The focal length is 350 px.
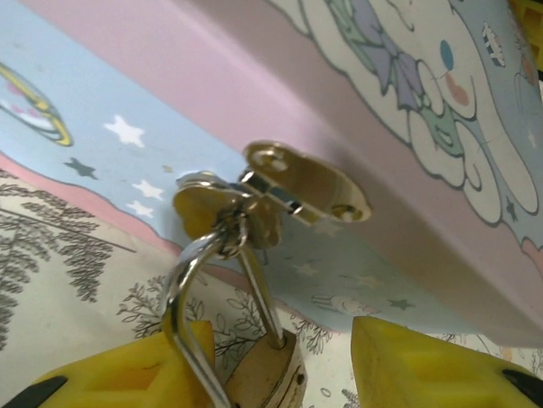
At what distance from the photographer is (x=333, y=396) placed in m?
0.127

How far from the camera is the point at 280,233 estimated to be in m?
0.070

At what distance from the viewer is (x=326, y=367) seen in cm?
12.8

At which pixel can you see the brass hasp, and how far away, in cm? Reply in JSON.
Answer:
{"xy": [309, 185], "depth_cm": 5.3}

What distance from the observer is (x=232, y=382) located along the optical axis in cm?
9.3

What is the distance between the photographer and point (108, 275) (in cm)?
9.1

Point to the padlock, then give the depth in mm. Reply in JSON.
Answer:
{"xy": [271, 380], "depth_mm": 92}

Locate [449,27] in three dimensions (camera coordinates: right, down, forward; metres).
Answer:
(0.040, -0.040, 0.078)

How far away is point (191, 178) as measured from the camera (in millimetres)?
62

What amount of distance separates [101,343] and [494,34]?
0.136 meters

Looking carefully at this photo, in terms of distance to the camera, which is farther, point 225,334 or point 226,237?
point 225,334

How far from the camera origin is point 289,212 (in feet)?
0.199

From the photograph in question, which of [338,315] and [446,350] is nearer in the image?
[446,350]

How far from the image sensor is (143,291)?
3.75 inches

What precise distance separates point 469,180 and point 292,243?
3.7 cm

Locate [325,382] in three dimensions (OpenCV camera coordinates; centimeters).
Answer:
(2.0, 6.5, 12.6)

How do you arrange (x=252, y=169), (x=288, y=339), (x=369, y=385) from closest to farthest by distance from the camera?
(x=252, y=169), (x=369, y=385), (x=288, y=339)

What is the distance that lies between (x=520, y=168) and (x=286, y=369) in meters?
0.082
